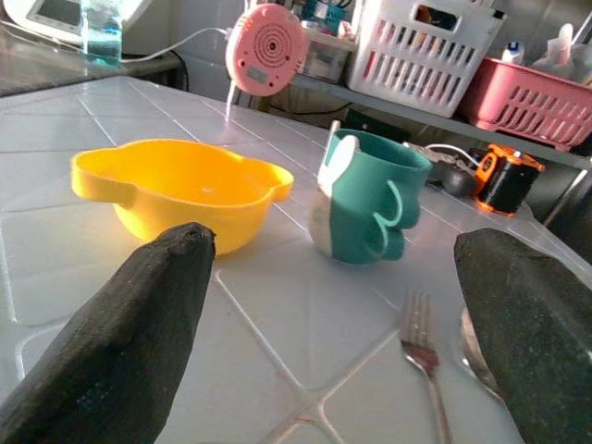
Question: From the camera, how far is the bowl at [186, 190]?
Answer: Depth: 30.1 cm.

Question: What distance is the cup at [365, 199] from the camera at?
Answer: Close to 26.6 cm.

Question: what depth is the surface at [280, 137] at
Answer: The surface at [280, 137] sits about 61.1 cm away.

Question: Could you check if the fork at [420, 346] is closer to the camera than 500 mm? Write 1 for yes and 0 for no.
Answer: 1

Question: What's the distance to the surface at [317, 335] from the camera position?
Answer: Somewhere near 22.5 cm.

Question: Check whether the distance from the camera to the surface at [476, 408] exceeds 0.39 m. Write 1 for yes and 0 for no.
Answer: 0

